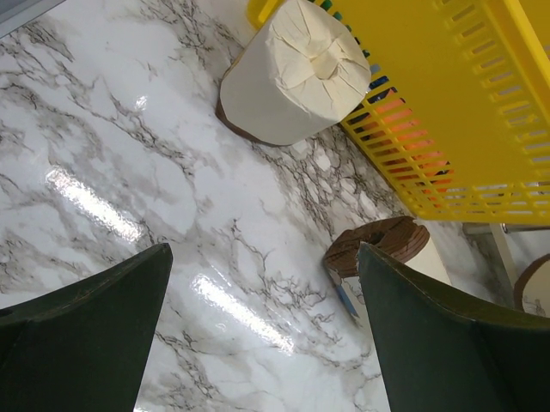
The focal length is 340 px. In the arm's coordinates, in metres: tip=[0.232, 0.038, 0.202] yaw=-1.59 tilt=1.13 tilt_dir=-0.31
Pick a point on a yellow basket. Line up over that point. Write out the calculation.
Yellow basket: at (451, 120)
Going straight down, the gripper lands at: (161, 260)
Error right in the image ≈ 0.240 m
Error up in the image ≈ 0.139 m
Image right, in the arm's axes = (cos(yaw), sin(yaw)) = (cos(-1.59), sin(-1.59)) = (-0.019, -1.000)
Image up, in the arm's axes = (-sin(yaw), cos(yaw)) = (1.000, -0.019)
Move = error right * image right + error up * image up = 0.240 * (-0.019, -1.000) + 0.139 * (1.000, -0.019) = (0.134, -0.243) m
Goal = tip + move = (0.232, 0.038) + (0.134, -0.243) = (0.366, -0.205) m
Distance to move = sqrt(0.134^2 + (-0.243)^2) = 0.277 m
Lined up before moving (within 0.02 m)? 0.277 >= 0.02, so no
